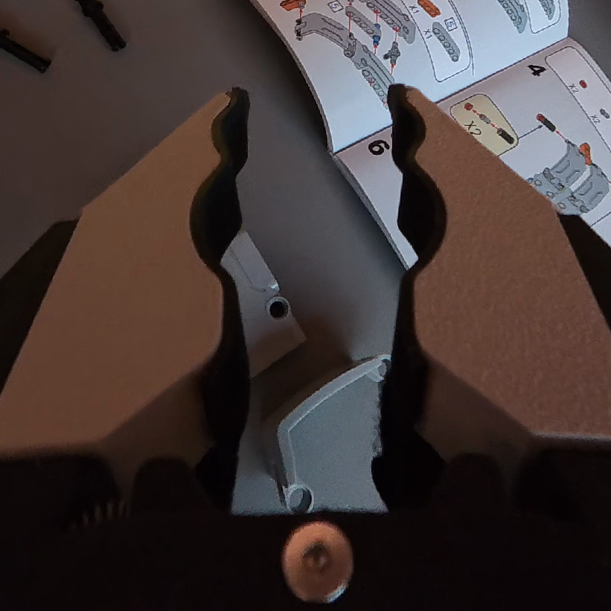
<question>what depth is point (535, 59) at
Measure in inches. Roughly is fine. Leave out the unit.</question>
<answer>9</answer>
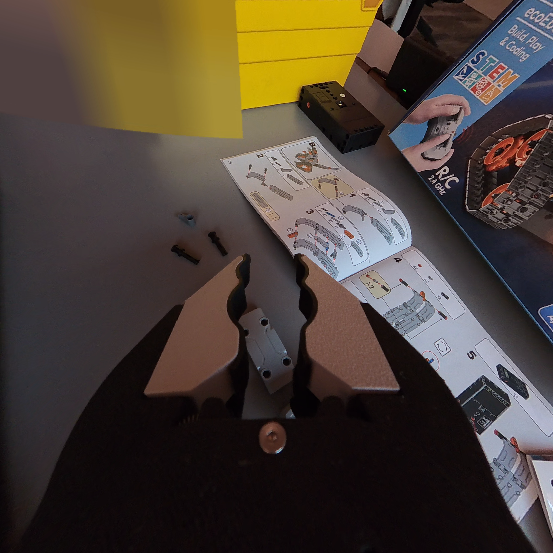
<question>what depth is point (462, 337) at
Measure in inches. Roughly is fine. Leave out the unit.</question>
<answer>8</answer>
